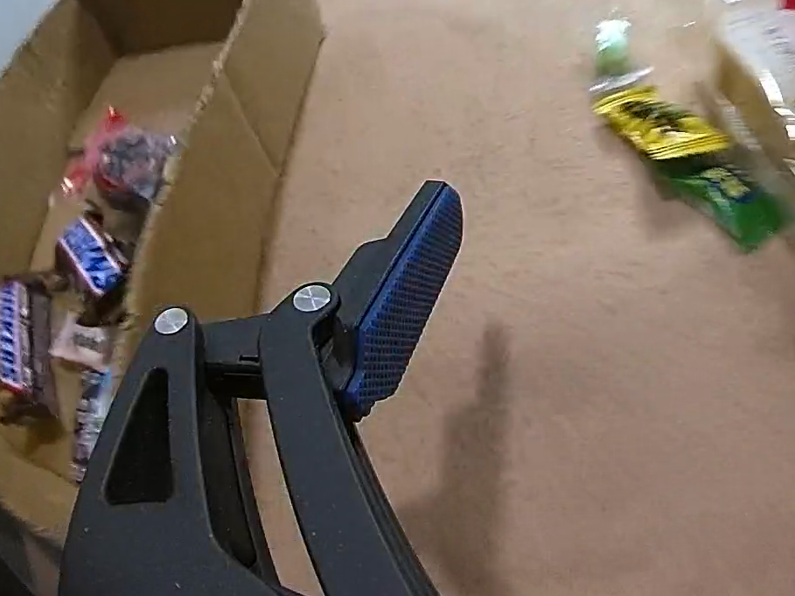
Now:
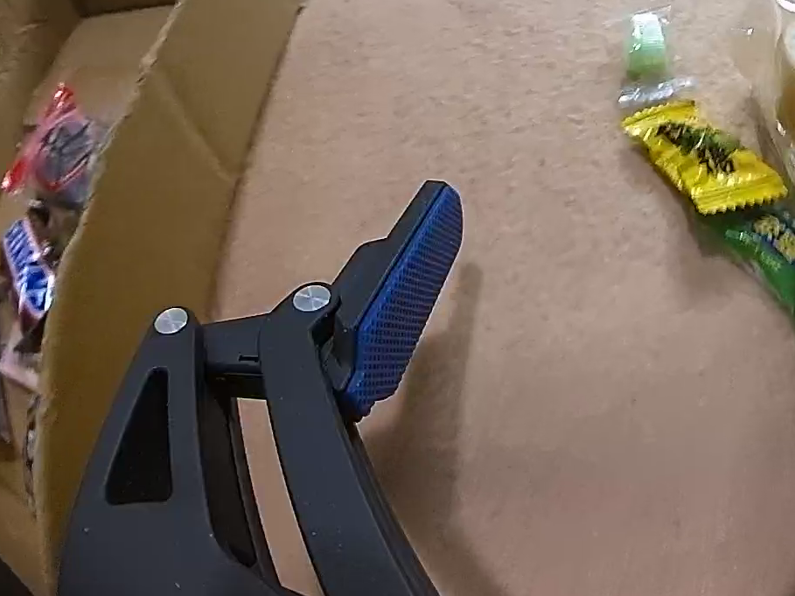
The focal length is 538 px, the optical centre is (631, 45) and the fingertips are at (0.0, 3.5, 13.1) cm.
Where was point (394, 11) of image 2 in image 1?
[401, 35]
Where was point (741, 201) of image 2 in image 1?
[689, 152]
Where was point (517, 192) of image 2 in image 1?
[513, 163]
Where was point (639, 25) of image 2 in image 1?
[605, 29]
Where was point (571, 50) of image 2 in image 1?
[551, 55]
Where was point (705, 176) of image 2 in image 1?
[660, 135]
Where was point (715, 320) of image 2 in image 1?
[676, 248]
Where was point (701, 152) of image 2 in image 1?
[657, 119]
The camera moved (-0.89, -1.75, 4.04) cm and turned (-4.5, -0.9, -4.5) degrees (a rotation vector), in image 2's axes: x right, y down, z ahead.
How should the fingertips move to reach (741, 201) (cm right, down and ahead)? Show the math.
Same point in image 1: (689, 152)
Lens distortion: small
Corrected for the turn = (689, 152) rotated by (4.5, 0.9, 4.5) degrees = (690, 113)
Disparity in y = 113 − 201 = -88 px
Pixels from centre = 113 − 45 = 68 px
Depth = (focal length × move down − pixels from centre × move ahead) / disparity = (538 × (-1.75) − 68 × 4.04) / (-88) = (-941.5 − 274.72) / (-88) = -1216.22 / (-88) = 13.8 cm
Right of the camera ≈ 3.0 cm
Down from the camera ≈ 4.2 cm
From the fingertips = (right, down, depth) − fingertips = (3.0, 4.2, 13.8) − (0.0, 3.5, 13.1) = (3.0, 0.7, 0.7) cm
Between the fingers? maybe
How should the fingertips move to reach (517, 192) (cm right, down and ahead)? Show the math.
Same point in image 1: (513, 163)
Lens distortion: small
Corrected for the turn = (513, 163) rotated by (4.5, 0.9, 4.5) degrees = (516, 110)
Disparity in y = 110 − 192 = -82 px
Pixels from centre = 110 − 45 = 65 px
Depth = (focal length × move down − pixels from centre × move ahead) / disparity = (538 × (-1.75) − 65 × 4.04) / (-82) = (-941.5 − 262.6) / (-82) = -1204.1 / (-82) = 14.7 cm
Right of the camera ≈ -3.2 cm
Down from the camera ≈ 4.2 cm
From the fingertips = (right, down, depth) − fingertips = (-3.2, 4.2, 14.7) − (0.0, 3.5, 13.1) = (-3.2, 0.7, 1.6) cm
Between the fingers? maybe
